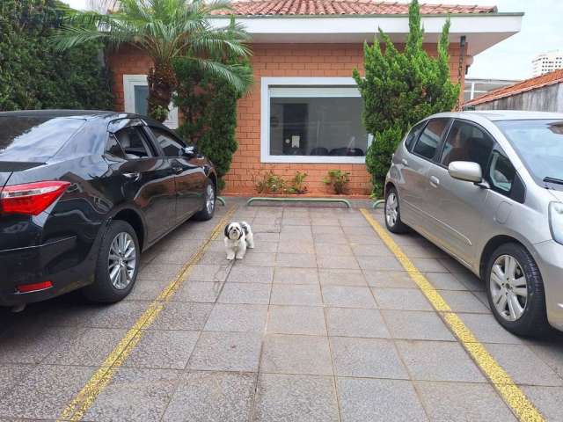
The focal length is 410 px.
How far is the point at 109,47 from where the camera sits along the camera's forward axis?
8.85 m

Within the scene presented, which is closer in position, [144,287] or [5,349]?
[5,349]

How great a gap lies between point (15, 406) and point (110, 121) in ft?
8.31

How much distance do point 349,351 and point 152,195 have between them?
249 centimetres

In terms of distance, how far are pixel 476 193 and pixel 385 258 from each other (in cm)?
155

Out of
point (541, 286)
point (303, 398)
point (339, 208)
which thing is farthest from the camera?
point (339, 208)

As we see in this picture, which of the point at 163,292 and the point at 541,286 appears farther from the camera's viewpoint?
the point at 163,292

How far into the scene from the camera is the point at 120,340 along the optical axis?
301 cm

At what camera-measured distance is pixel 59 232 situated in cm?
281

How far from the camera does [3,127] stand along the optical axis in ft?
11.4

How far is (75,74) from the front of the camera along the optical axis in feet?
25.1

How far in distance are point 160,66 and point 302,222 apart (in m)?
3.68

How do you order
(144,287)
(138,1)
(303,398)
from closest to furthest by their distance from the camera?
(303,398)
(144,287)
(138,1)

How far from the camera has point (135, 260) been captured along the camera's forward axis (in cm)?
386

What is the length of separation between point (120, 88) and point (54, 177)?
23.5 ft

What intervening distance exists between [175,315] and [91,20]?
5.61 meters

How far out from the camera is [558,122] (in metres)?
3.91

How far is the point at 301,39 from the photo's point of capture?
853 cm

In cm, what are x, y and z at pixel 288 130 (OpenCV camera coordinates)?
(17, -185, 953)

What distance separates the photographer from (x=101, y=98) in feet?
28.1

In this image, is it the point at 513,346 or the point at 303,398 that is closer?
the point at 303,398

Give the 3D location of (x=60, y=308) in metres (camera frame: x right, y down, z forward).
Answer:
(-1.87, 0.82, 3.50)

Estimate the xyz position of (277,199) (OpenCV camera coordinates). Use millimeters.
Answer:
(-80, -240, 8352)
